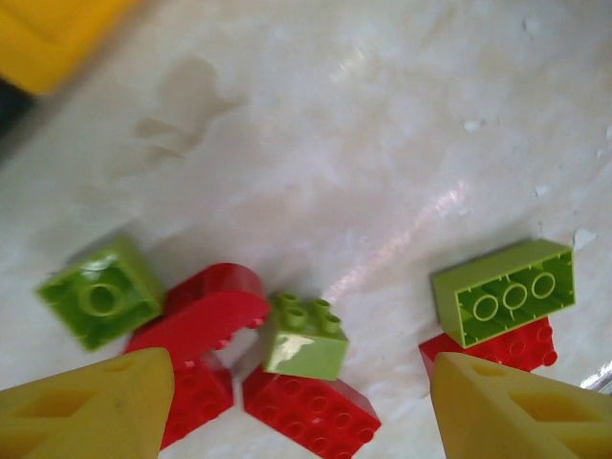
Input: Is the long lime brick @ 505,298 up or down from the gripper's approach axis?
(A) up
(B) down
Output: (B) down
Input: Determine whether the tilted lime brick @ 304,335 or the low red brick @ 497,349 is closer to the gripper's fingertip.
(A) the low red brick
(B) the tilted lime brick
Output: (B) the tilted lime brick
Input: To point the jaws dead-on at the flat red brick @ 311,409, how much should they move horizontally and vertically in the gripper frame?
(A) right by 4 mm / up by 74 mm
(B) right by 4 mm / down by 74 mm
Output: (B) right by 4 mm / down by 74 mm
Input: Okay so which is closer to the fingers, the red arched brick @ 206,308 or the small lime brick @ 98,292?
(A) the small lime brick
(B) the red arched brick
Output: (B) the red arched brick
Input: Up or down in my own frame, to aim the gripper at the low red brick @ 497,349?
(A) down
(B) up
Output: (A) down
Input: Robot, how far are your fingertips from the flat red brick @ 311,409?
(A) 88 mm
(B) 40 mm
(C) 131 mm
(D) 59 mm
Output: (A) 88 mm
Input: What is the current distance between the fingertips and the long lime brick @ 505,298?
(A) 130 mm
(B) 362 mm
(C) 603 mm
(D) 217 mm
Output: (A) 130 mm
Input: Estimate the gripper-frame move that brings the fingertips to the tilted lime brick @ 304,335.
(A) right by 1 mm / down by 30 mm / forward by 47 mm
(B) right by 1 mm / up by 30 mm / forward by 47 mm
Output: (A) right by 1 mm / down by 30 mm / forward by 47 mm
